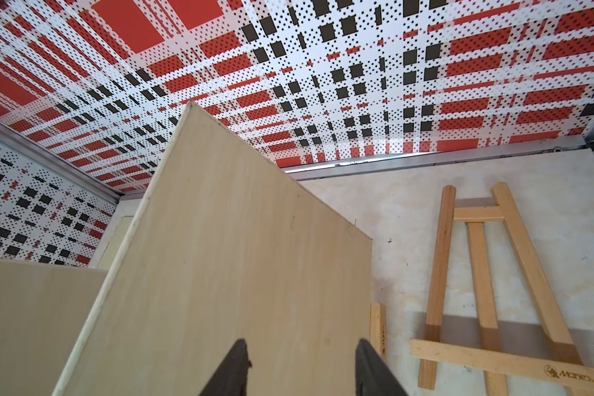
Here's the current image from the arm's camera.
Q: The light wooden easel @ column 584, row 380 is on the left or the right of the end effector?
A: I'm going with right.
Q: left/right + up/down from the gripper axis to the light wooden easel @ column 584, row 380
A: It's 11.3 inches right and 6.3 inches down.
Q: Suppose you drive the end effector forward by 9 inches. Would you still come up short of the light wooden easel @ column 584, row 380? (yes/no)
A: No
